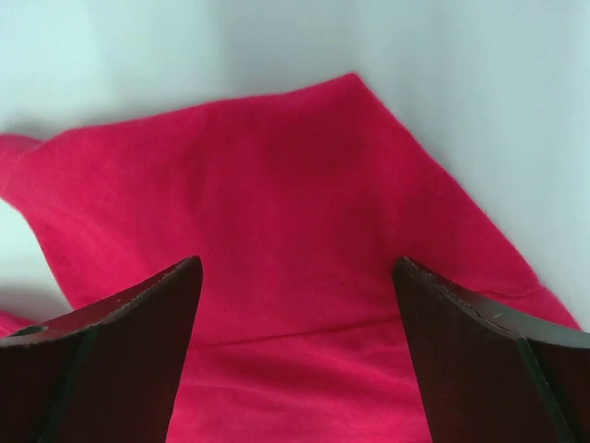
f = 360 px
> how far r the fingers from the cloth at 298,193
Options: 3.0 centimeters | 0.9 centimeters | 1.6 centimeters
3.0 centimeters
